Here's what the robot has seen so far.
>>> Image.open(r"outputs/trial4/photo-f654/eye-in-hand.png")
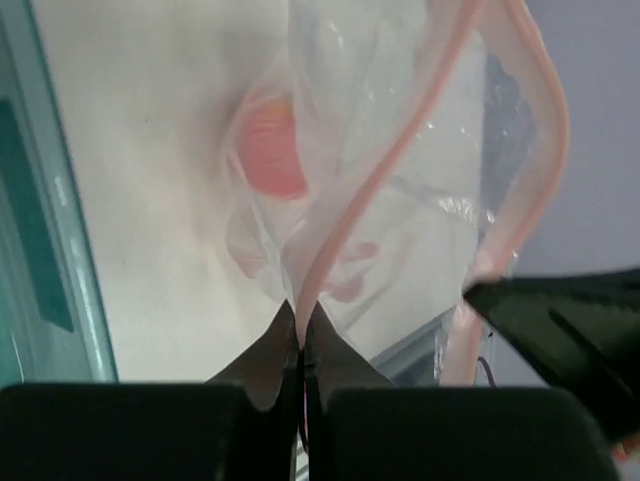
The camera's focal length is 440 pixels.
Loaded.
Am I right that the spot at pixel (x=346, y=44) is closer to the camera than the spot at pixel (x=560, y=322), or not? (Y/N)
N
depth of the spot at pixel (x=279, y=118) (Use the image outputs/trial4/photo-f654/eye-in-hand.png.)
40.4cm
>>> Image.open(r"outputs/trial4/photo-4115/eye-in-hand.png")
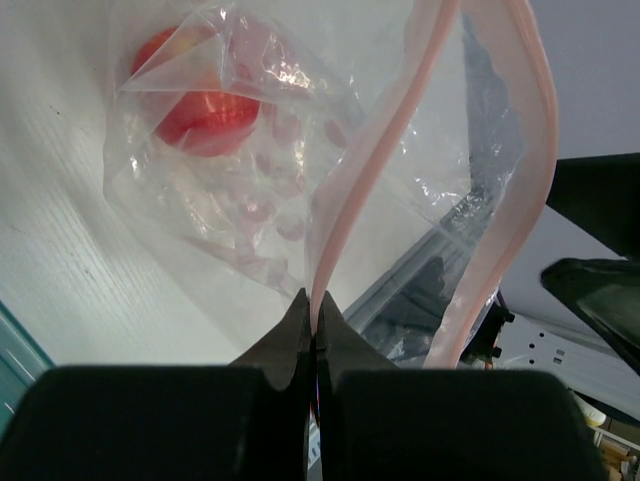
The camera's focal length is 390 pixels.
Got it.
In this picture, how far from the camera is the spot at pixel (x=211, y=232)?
33.9cm
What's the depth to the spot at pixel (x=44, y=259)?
25.6cm
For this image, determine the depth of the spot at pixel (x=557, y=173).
16.5cm
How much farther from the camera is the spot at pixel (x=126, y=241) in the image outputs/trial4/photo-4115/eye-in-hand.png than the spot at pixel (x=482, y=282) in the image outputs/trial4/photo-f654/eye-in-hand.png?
8.1cm
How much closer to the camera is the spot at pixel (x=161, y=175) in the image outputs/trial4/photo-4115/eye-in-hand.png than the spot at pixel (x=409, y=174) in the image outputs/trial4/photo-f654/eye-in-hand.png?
26.3cm
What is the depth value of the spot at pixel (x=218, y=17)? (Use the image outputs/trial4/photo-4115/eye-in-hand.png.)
29.9cm
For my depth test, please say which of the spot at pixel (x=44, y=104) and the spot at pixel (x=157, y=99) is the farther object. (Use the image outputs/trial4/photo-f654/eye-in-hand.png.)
the spot at pixel (x=157, y=99)
